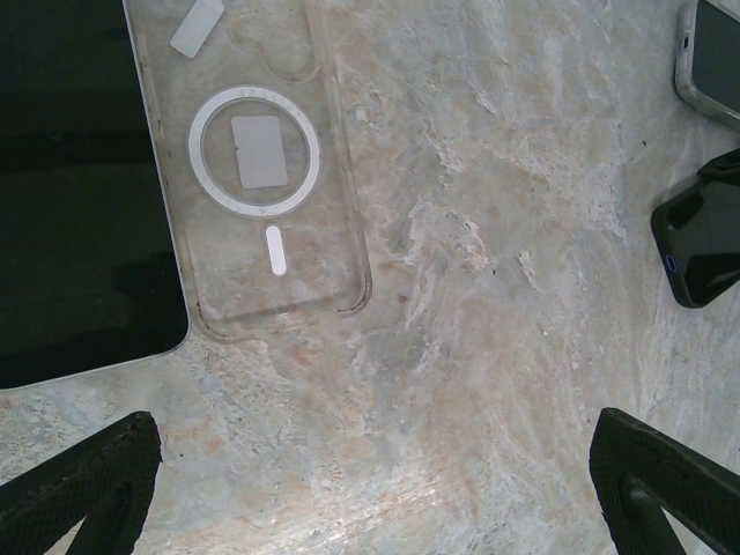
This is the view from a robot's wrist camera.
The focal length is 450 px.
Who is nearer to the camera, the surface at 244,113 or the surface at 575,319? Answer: surface at 244,113
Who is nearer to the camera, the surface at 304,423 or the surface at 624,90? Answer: surface at 304,423
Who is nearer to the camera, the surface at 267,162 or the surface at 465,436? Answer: surface at 267,162
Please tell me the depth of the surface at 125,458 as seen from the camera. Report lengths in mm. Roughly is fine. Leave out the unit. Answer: 83
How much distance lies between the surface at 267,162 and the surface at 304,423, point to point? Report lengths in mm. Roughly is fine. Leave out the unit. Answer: 114
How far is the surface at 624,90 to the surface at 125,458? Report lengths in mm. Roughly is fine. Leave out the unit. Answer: 329
